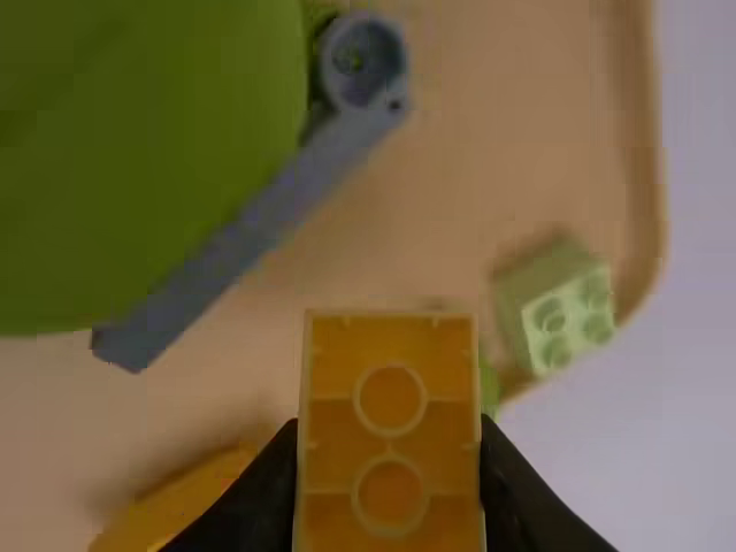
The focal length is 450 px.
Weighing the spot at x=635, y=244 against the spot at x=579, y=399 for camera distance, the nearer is the spot at x=635, y=244.
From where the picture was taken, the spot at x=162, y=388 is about 128 mm away.
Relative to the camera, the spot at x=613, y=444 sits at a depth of 217 mm.
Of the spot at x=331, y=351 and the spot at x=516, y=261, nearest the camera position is the spot at x=331, y=351.
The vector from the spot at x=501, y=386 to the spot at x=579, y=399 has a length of 53 mm.
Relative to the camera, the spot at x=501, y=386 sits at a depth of 163 mm.
